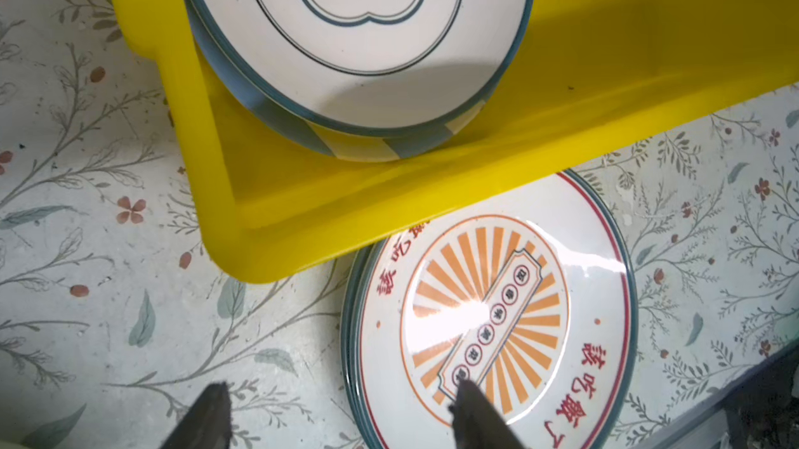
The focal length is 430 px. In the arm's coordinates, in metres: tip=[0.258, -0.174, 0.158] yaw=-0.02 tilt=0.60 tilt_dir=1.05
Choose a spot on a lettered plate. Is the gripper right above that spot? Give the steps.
Lettered plate: at (495, 297)
Going straight down, the gripper lands at: (248, 275)
Error right in the picture ≈ 0.151 m
Error up in the picture ≈ -0.020 m
Picture right, in the arm's axes = (cos(yaw), sin(yaw)) = (cos(-0.02), sin(-0.02)) = (1.000, -0.020)
Picture up, in the arm's axes = (-sin(yaw), cos(yaw)) = (0.020, 1.000)
Move = error right · picture right + error up · picture up = 0.151 · (1.000, -0.020) + (-0.020) · (0.020, 1.000) = (0.151, -0.023) m
Target = tip + move = (0.258, -0.174) + (0.151, -0.023) = (0.409, -0.197) m
Distance to move = √(0.151² + (-0.023)²) = 0.153 m
Lined up (within 0.02 m)? 0.153 ≥ 0.02, so no
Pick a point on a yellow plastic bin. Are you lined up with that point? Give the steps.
Yellow plastic bin: at (686, 7)
Going straight down, the gripper lands at: (248, 275)
Error right in the picture ≈ 0.302 m
Error up in the picture ≈ 0.164 m
Picture right, in the arm's axes = (cos(yaw), sin(yaw)) = (cos(-0.02), sin(-0.02)) = (1.000, -0.020)
Picture up, in the arm's axes = (-sin(yaw), cos(yaw)) = (0.020, 1.000)
Move = error right · picture right + error up · picture up = 0.302 · (1.000, -0.020) + 0.164 · (0.020, 1.000) = (0.305, 0.158) m
Target = tip + move = (0.258, -0.174) + (0.305, 0.158) = (0.563, -0.016) m
Distance to move = √(0.305² + 0.158²) = 0.343 m
Lined up (within 0.02 m)? 0.343 ≥ 0.02, so no
